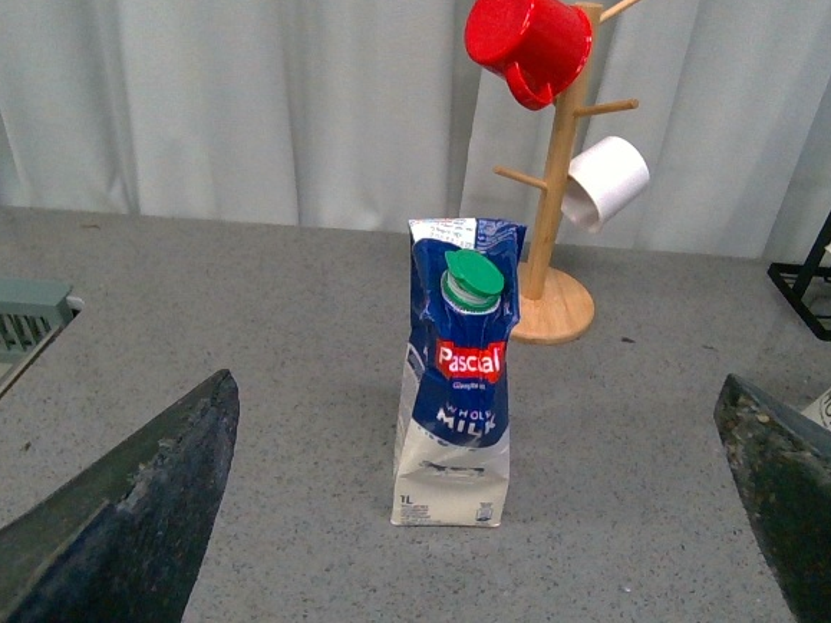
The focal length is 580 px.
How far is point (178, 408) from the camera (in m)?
0.09
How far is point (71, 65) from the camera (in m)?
0.63
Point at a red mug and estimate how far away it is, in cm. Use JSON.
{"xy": [527, 35], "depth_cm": 39.1}
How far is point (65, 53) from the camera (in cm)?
62.0
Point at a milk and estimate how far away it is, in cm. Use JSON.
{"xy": [457, 381], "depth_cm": 28.8}
